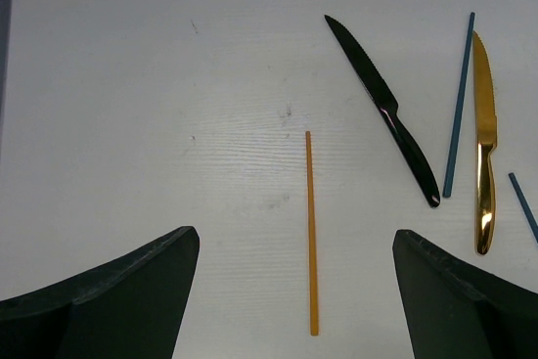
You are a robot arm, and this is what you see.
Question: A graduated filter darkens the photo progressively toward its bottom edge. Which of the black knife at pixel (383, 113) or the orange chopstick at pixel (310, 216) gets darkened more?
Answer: the orange chopstick

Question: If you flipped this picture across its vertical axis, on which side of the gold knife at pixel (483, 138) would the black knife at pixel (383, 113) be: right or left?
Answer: right

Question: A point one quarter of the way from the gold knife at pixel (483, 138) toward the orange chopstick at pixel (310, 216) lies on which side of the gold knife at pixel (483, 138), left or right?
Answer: left

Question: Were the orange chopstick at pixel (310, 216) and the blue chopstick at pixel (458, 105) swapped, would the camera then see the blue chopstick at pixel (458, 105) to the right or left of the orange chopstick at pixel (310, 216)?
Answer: left

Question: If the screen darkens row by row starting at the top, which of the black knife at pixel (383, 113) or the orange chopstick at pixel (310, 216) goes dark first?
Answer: the black knife

